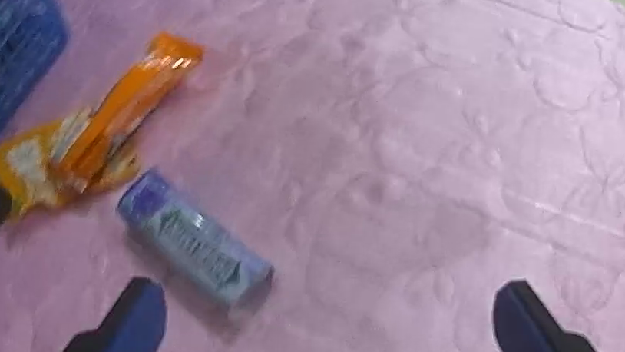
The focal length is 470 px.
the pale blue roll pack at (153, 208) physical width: 3 cm
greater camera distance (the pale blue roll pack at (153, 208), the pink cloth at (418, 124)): the pink cloth
